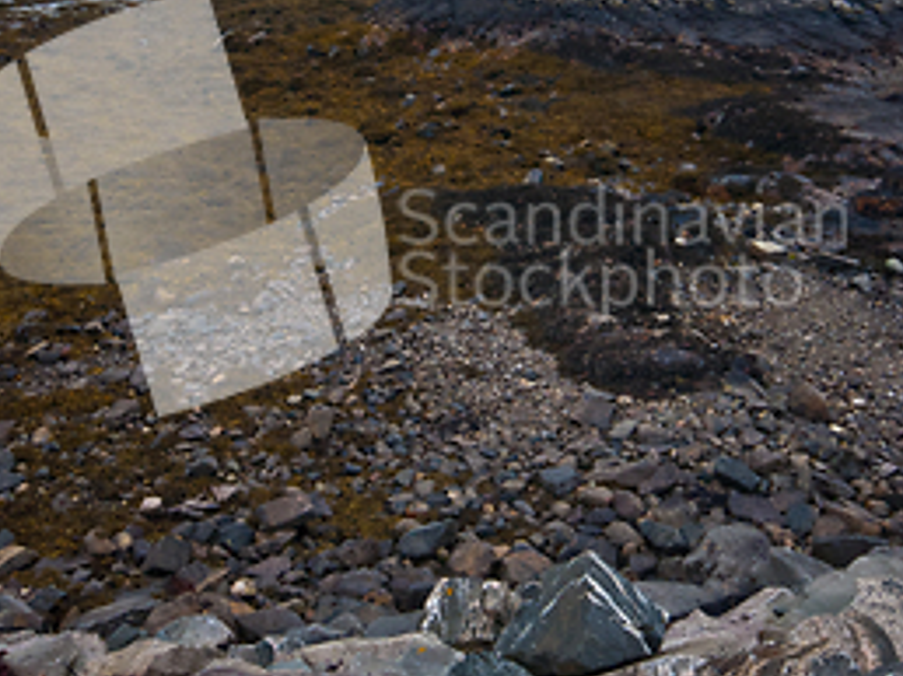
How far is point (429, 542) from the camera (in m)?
6.637
